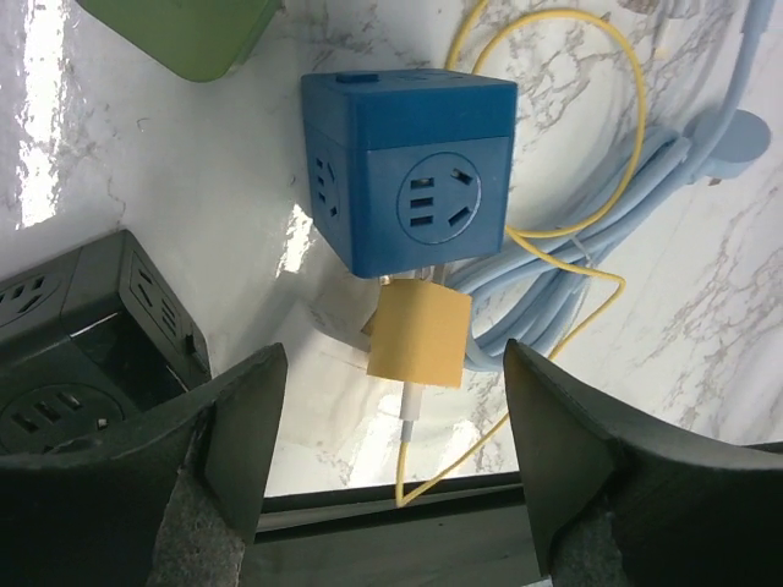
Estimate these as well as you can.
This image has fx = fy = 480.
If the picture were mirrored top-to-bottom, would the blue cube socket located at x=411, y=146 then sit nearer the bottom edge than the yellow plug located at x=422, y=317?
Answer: Yes.
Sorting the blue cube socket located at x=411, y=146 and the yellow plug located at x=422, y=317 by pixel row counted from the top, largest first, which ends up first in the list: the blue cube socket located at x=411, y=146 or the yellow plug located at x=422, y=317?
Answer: The yellow plug.
